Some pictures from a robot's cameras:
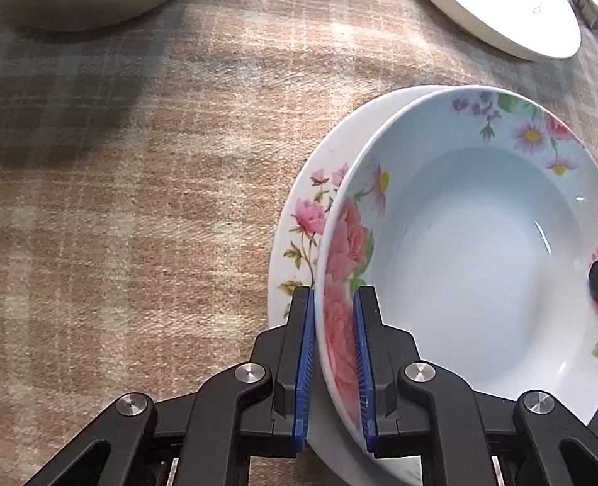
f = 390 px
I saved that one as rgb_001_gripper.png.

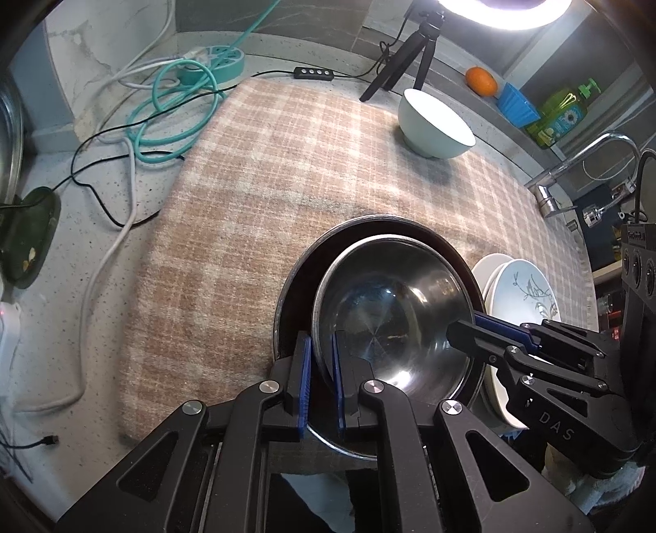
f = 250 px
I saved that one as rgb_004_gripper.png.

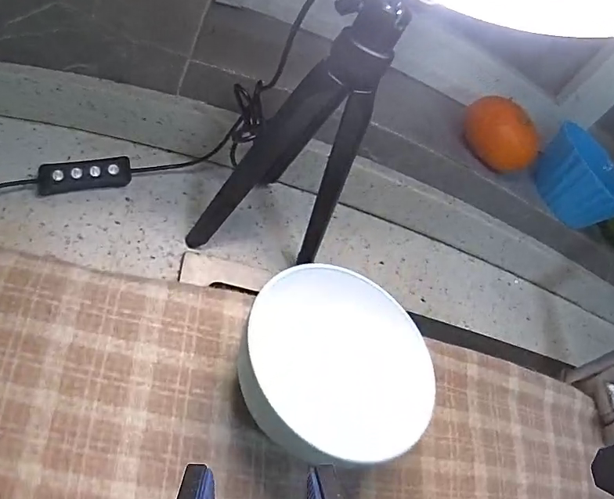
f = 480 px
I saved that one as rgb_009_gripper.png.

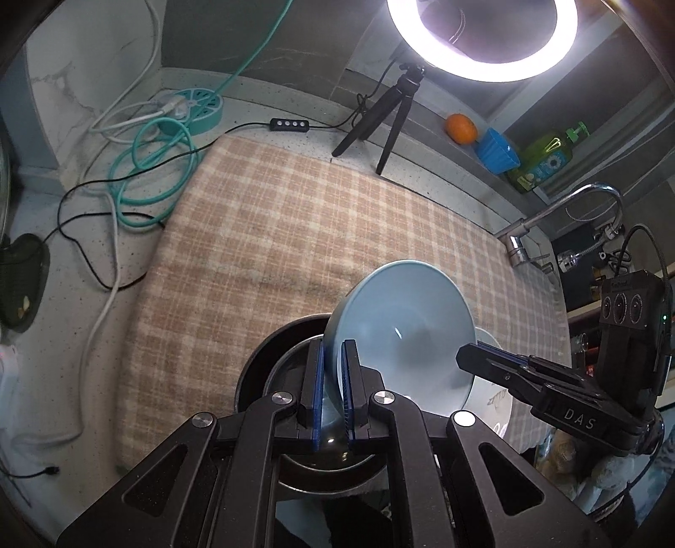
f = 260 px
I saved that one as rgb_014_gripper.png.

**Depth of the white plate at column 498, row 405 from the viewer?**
Approx. 10.8 in.

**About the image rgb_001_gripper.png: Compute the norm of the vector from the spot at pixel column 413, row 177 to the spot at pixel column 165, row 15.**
Approx. 5.8 in.

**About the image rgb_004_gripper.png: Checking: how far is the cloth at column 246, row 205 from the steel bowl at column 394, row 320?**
Approx. 5.9 in.

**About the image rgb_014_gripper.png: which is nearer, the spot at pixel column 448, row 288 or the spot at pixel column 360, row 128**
The spot at pixel column 448, row 288.

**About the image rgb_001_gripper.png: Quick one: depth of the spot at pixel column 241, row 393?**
Approx. 3.0 in.

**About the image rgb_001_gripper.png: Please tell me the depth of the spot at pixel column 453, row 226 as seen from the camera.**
Approx. 6.4 in.

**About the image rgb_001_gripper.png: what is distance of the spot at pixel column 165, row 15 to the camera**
Approx. 6.5 in.

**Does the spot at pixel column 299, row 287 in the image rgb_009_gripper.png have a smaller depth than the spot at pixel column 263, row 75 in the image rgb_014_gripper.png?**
Yes.

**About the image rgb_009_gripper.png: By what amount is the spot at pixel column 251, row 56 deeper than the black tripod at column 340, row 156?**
Approx. 3.0 in.

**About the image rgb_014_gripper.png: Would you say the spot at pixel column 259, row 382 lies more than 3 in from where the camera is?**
Yes.

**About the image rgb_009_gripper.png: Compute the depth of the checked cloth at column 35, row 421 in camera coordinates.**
Approx. 7.9 in.

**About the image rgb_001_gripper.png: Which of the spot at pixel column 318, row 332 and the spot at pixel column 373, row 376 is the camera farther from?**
The spot at pixel column 318, row 332.

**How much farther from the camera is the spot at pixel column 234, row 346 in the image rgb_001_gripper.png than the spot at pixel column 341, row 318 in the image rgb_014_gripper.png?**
1.3 in.

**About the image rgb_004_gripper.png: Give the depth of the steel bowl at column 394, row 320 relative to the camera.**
Approx. 6.4 in.

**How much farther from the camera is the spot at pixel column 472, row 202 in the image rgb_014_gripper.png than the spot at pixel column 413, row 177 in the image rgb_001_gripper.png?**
15.7 in.

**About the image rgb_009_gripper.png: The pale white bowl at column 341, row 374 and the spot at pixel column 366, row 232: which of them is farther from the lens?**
The spot at pixel column 366, row 232.

